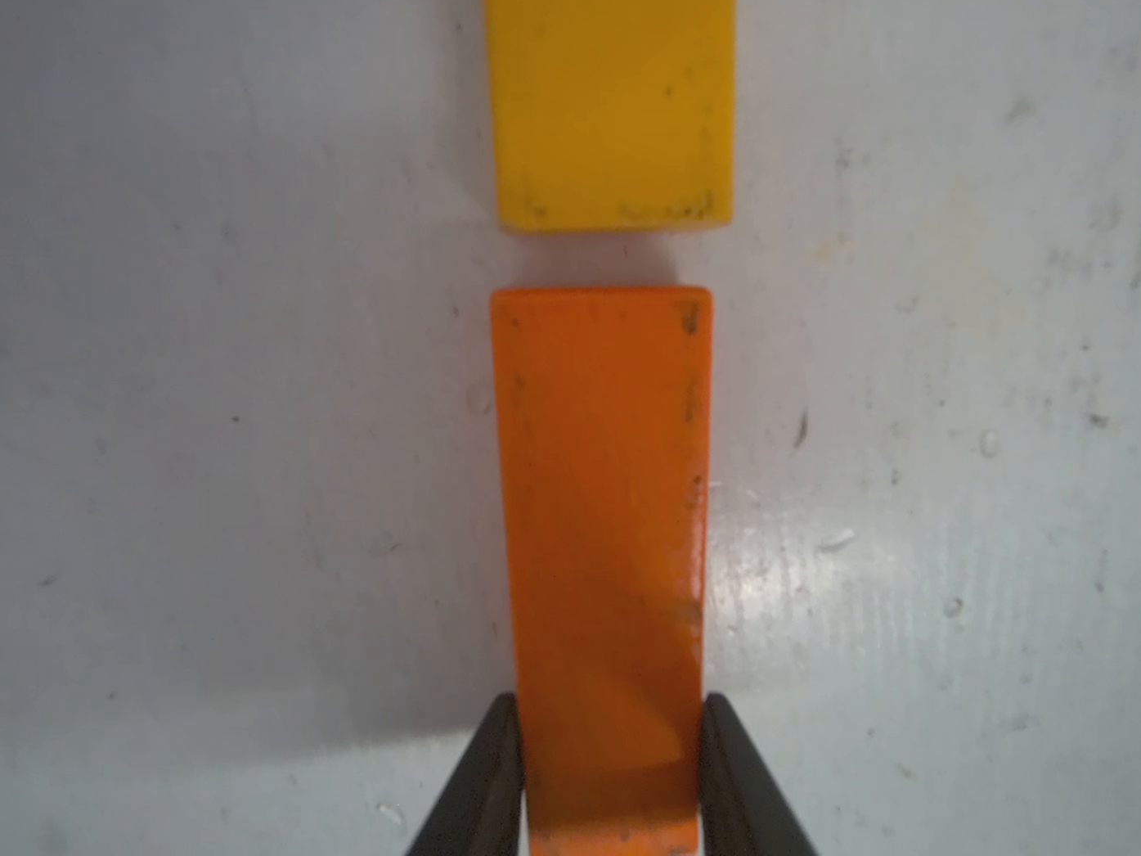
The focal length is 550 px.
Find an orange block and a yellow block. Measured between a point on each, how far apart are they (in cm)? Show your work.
Orange block: pixel (606, 511), depth ≈ 7.4 cm
Yellow block: pixel (610, 44), depth ≈ 6.2 cm
Difference across the image ≈ 5.2 cm
Depth difference = 7.4 - 6.2 = 1.2 cm
Total distance = √(difference across the image² + depth difference²) = √(5.2² + 1.2²) = 5.3 cm
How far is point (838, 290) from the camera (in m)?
0.083
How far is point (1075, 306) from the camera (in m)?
0.087
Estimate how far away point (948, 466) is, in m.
0.092
